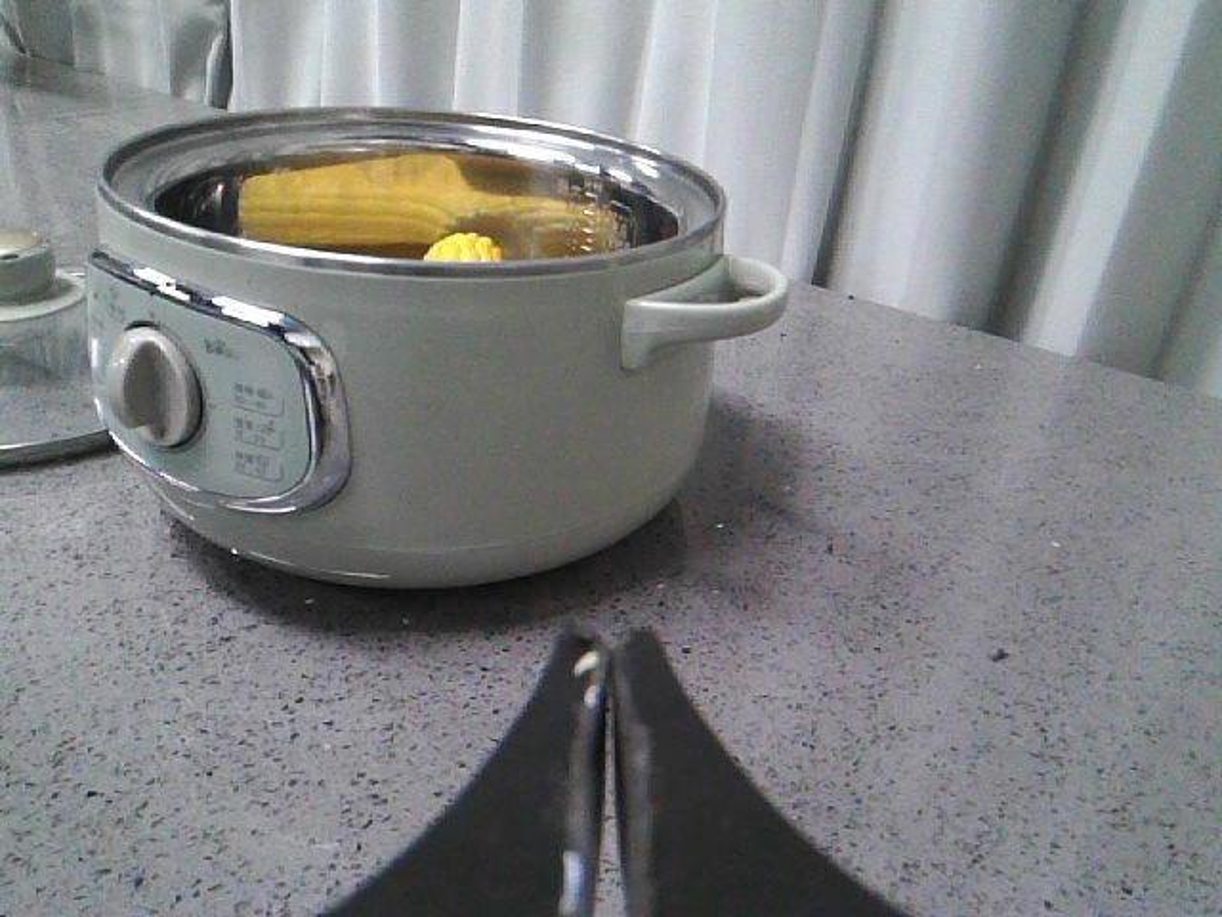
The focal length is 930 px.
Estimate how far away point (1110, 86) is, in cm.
57.7
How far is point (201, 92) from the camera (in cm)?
106.6
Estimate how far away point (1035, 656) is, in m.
0.36
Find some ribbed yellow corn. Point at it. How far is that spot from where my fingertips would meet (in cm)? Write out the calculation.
Where the fingertips would meet: pixel (624, 692), depth ≈ 11.7 cm
Ribbed yellow corn: pixel (472, 243), depth ≈ 45.4 cm
Ahead = object depth - fingertip depth = 45.4 - 11.7 = 33.7 cm
Right of the fingertips ≈ -7.2 cm
Down from the fingertips ≈ -12.6 cm
Total distance = √(ahead² + right² + down²) = √(33.7² + (-7.2)² + (-12.6)²) = 36.7 cm
